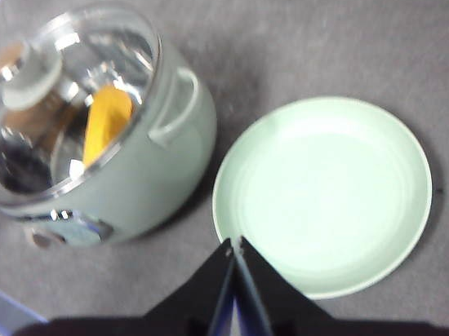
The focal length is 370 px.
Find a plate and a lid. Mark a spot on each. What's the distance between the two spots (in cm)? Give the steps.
Plate: at (324, 184), depth ≈ 36.4 cm
Lid: at (68, 87), depth ≈ 45.3 cm
Difference across the image ≈ 31.5 cm
Depth difference = 45.3 - 36.4 = 8.9 cm
Total distance = √(difference across the image² + depth difference²) = √(31.5² + 8.9²) = 32.7 cm
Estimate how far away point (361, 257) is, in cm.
32.1
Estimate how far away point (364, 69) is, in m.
0.409
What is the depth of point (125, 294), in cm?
40.7
